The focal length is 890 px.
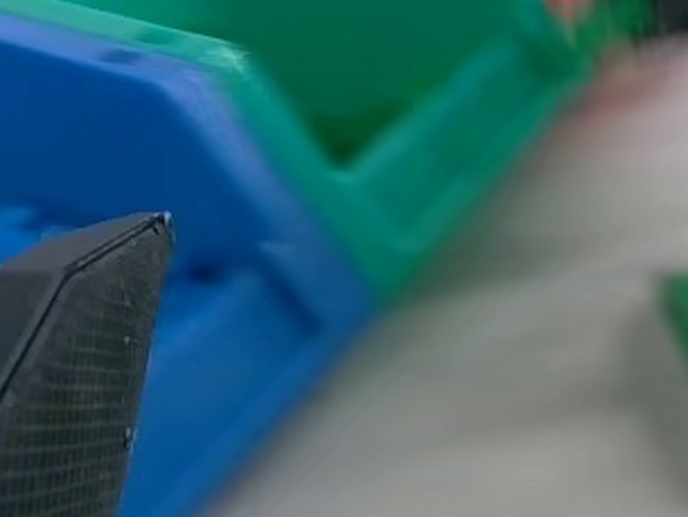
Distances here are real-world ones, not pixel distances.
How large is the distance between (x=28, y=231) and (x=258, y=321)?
9.6 cm

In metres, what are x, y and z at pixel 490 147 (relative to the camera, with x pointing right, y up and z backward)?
(0.039, 0.029, -0.232)

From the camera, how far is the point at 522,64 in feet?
0.81

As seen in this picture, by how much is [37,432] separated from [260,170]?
4.55 inches

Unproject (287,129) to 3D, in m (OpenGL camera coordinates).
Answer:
(-0.011, 0.027, -0.184)

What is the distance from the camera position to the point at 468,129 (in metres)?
0.23

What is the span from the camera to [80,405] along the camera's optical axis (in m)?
0.08

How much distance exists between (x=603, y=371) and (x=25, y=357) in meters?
0.17

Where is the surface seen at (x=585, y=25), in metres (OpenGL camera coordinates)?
(0.070, 0.067, -0.249)

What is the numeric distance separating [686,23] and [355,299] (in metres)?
0.13

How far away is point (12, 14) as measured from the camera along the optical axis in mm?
209

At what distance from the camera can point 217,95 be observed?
178mm

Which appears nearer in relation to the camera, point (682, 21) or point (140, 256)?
point (140, 256)

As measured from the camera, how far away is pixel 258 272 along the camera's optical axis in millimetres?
181

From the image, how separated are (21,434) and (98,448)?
0.01m

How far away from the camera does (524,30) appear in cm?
25.2

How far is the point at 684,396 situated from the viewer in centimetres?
20.7

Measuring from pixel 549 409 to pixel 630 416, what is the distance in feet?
0.06

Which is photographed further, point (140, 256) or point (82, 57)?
point (82, 57)

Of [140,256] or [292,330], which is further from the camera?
[292,330]

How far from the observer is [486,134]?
0.23m
